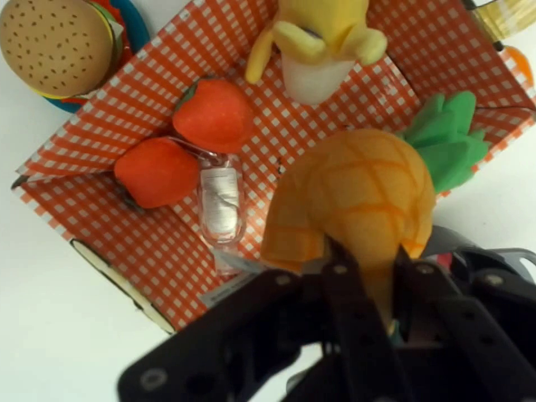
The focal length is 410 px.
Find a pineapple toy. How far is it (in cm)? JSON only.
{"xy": [353, 196], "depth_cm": 15.2}
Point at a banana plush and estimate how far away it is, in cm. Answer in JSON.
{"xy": [321, 35], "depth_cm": 23.9}
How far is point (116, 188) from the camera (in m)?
0.299
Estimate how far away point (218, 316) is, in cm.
10.5
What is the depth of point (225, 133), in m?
0.283
